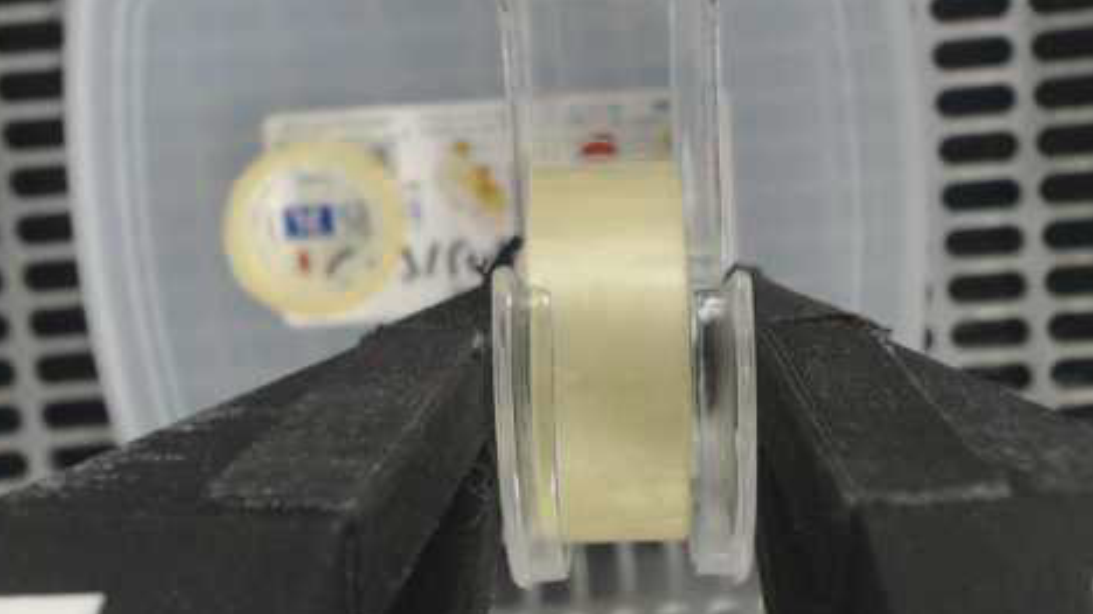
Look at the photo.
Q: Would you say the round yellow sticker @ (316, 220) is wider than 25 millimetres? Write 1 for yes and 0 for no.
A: 1
